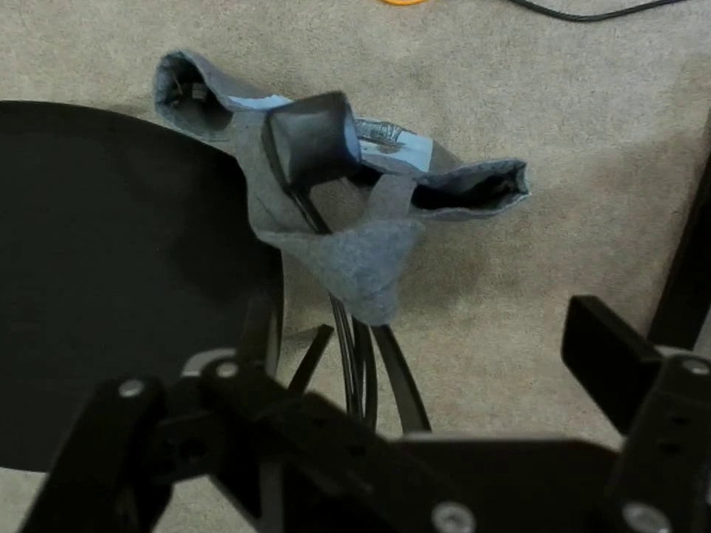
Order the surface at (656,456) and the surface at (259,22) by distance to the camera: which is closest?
the surface at (656,456)
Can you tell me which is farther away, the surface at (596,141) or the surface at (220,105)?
the surface at (596,141)
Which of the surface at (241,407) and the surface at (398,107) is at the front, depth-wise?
the surface at (241,407)
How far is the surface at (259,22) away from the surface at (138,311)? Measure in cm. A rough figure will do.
61 centimeters
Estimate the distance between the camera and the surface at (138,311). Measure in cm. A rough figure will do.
62 centimeters
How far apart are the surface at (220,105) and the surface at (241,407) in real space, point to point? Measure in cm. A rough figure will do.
42 centimeters
